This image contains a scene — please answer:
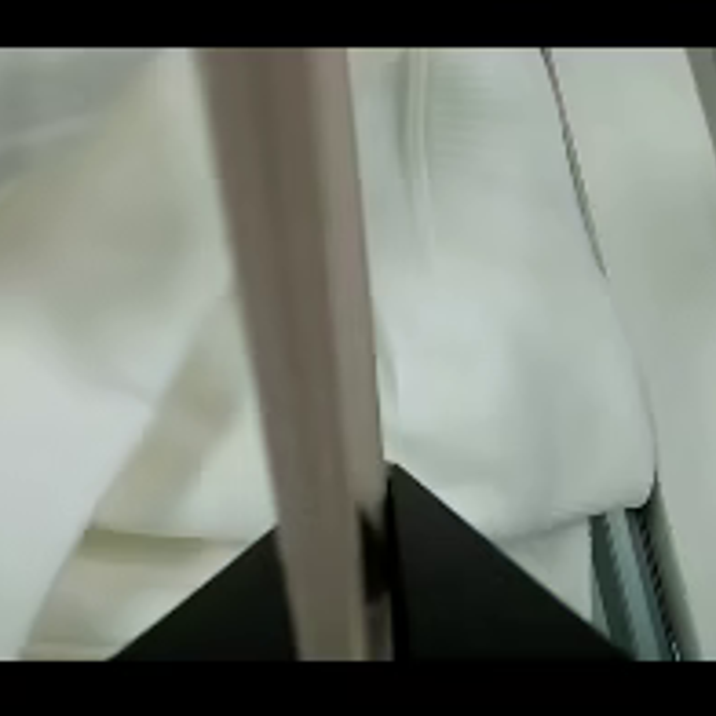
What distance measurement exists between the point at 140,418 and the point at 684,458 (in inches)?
7.71

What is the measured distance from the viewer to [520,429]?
11.63 inches

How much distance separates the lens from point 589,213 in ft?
1.095

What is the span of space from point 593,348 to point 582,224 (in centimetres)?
4.8

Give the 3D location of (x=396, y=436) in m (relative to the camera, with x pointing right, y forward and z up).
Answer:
(0.013, 0.291, -0.026)

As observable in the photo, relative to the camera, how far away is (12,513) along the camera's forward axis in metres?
0.248

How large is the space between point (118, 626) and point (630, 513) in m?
0.182

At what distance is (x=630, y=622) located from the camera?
31.1cm

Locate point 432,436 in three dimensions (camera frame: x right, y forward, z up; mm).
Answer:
(25, 291, -26)

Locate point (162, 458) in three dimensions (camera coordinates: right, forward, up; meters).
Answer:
(-0.058, 0.260, -0.030)

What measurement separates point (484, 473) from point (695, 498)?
0.088m

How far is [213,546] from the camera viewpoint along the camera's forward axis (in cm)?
25.9

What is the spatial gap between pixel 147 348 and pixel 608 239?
0.177m

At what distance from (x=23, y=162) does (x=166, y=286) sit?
2.31 inches

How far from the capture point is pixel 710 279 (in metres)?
0.338

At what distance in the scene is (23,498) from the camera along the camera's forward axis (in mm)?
249

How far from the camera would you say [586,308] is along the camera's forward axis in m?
0.316

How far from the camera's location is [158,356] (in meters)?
0.266
